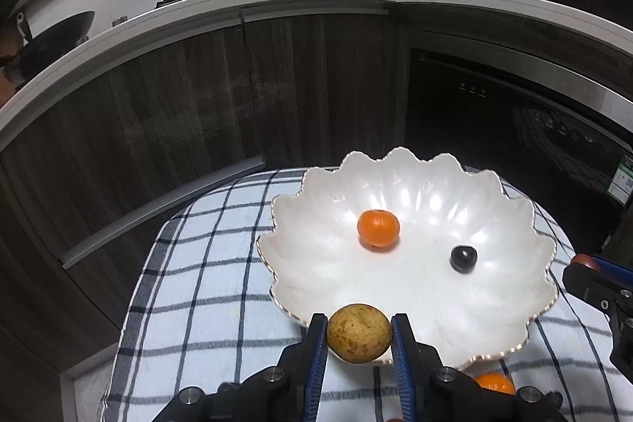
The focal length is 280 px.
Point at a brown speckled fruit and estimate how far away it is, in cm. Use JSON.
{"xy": [359, 333], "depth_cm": 10.9}
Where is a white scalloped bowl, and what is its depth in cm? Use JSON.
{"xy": [500, 305], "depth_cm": 24.8}
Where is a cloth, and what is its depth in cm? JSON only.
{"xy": [193, 305], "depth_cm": 26.4}
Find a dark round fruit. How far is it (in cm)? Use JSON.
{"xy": [463, 257], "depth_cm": 28.0}
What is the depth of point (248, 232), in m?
0.343
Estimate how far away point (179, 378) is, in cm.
20.6
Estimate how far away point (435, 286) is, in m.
0.279
